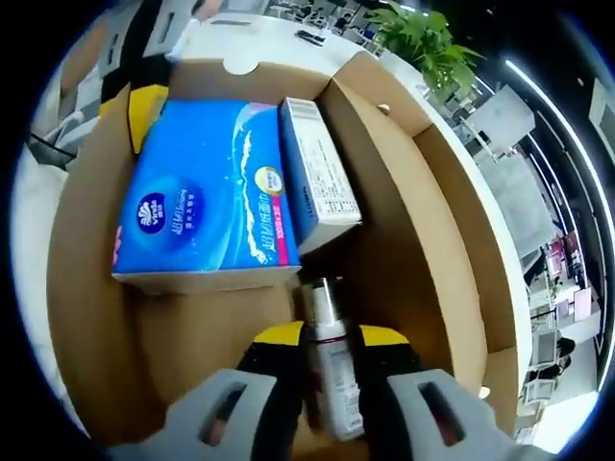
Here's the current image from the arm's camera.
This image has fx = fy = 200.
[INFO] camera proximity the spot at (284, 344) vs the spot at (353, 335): The spot at (284, 344).
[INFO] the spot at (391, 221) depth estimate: 98 mm.
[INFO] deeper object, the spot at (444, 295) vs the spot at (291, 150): The spot at (291, 150).
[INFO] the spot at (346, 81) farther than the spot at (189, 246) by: 67 mm.
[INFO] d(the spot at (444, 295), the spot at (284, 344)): 79 mm.
